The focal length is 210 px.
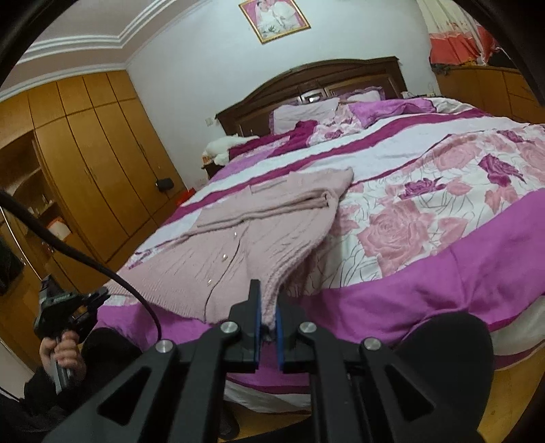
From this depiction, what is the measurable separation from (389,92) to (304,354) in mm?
2248

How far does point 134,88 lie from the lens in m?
1.96

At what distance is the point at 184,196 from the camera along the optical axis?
2.60m

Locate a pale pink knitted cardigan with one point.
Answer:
(258, 232)

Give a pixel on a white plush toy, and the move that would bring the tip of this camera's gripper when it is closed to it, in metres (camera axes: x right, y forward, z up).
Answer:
[221, 146], offset (-0.436, 1.897, 0.944)

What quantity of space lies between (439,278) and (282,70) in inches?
89.15

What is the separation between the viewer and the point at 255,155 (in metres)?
1.43

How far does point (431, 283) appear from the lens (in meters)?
0.16

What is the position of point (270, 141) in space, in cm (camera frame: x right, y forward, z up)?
(5.9, 170.3, 79.9)

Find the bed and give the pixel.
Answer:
[442,279]

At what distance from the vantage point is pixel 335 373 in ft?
0.18

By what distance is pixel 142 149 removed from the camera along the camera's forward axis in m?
2.10

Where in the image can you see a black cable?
[102,269]

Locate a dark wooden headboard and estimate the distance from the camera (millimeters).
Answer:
[324, 78], 1560 millimeters

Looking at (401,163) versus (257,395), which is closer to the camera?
(257,395)

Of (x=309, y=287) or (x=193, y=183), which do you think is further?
(x=193, y=183)

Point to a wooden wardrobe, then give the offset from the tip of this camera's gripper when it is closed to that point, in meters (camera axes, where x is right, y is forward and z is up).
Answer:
[102,170], offset (-1.637, 1.447, 0.674)

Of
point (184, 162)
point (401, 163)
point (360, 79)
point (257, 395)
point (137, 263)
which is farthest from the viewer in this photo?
point (184, 162)

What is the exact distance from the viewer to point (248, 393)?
0.740ft

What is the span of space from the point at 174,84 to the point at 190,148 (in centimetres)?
91.1

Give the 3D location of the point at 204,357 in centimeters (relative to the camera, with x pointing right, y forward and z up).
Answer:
(-2.1, 6.4, -4.5)

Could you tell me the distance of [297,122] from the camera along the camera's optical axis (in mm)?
1636

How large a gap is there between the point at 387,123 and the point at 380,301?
0.73 m
